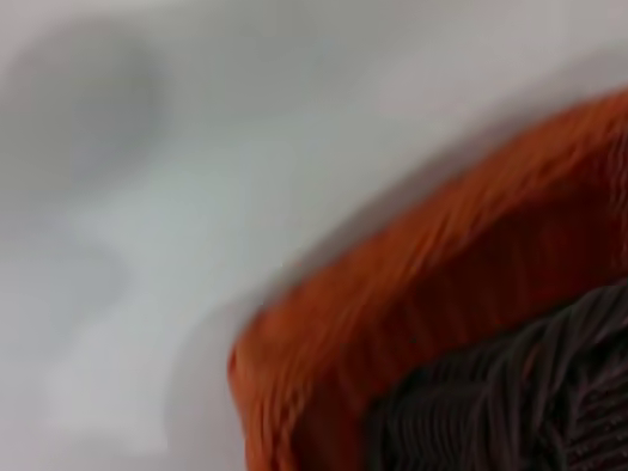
| closer to camera (point (345, 225) vs point (54, 218)) | Point (54, 218). |
| point (363, 188) depth (from camera) | 0.336 m. |
| closest between point (191, 136) and point (385, 111) | Point (191, 136). |
| point (406, 16) camera distance | 0.327 m. |
| depth reading for point (141, 457) | 0.309 m. |
| point (54, 218) ↔ point (363, 188) distance | 0.138 m. |
